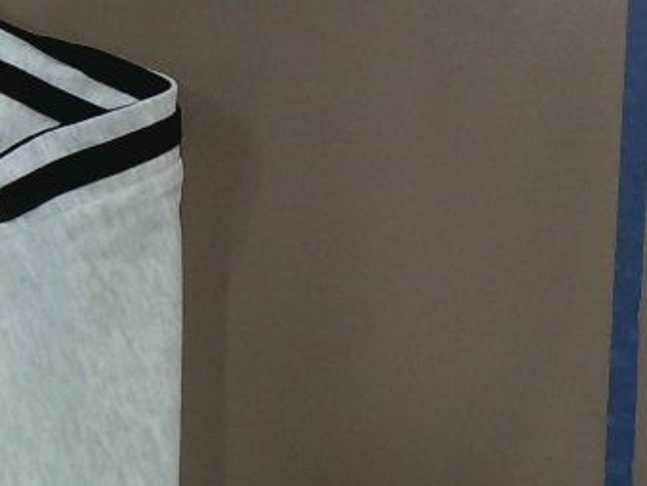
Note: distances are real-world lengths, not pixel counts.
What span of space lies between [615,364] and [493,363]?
4.3 cm

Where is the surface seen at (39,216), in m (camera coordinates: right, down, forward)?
(-0.098, -0.009, 0.306)

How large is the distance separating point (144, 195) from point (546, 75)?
0.497 feet

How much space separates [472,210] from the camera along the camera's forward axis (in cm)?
32.1

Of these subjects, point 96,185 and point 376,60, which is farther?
point 376,60

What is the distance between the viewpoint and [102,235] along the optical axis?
0.30 m

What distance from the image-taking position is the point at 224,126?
0.33 meters

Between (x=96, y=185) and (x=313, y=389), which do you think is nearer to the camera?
(x=96, y=185)

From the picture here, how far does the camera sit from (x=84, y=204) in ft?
0.99

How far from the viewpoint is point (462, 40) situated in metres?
0.32

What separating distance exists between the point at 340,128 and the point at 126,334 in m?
0.11

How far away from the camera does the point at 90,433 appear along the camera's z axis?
1.024 feet

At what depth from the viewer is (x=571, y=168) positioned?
31.8 centimetres

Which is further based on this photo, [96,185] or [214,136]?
[214,136]

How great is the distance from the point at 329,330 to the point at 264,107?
86 millimetres

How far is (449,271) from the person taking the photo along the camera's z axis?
321mm

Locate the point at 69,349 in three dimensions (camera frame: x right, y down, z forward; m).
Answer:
(-0.088, 0.037, 0.311)

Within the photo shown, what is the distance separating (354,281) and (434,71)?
8.3 cm

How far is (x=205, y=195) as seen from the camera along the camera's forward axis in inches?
12.97

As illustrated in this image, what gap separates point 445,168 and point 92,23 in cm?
14.5

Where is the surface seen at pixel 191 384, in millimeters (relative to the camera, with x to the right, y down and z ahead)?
(-48, 52, 328)
